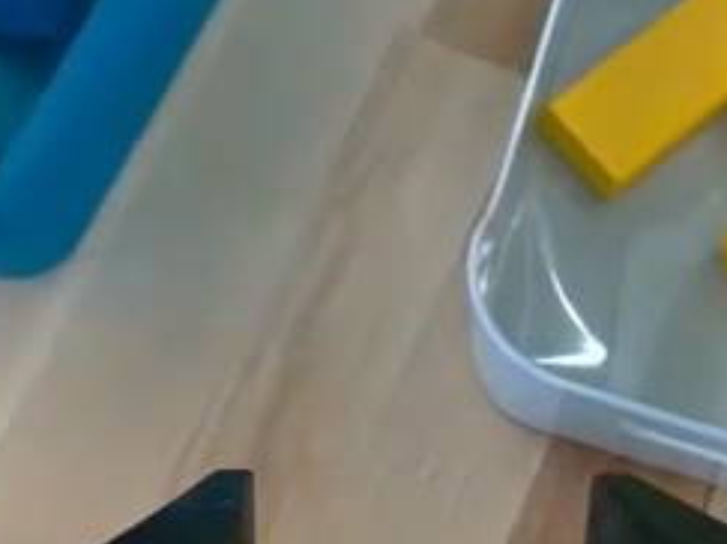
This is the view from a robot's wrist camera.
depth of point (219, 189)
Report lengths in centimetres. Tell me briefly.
Point (219, 189) lies at roughly 27.9 cm from the camera.
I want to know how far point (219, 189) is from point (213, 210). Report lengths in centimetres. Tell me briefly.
Point (219, 189) and point (213, 210) are 0.7 cm apart.
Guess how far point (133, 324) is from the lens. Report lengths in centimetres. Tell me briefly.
The distance between the lens and point (133, 324) is 26.7 cm.
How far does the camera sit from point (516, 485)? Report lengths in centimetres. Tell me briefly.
The distance from the camera to point (516, 485) is 25.2 cm.
